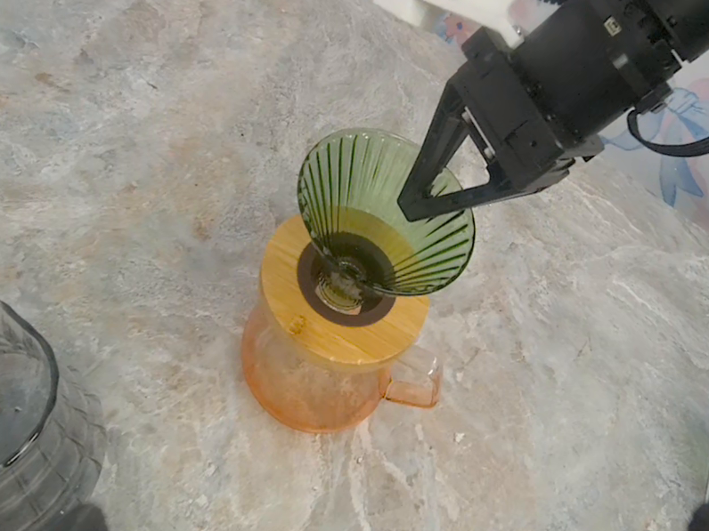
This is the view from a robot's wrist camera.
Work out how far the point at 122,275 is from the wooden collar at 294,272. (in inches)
5.9 in.

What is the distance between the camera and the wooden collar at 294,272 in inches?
13.7 in.

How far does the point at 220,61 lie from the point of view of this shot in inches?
22.0 in.

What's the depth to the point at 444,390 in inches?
17.7 in.

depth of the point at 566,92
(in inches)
10.1 in.

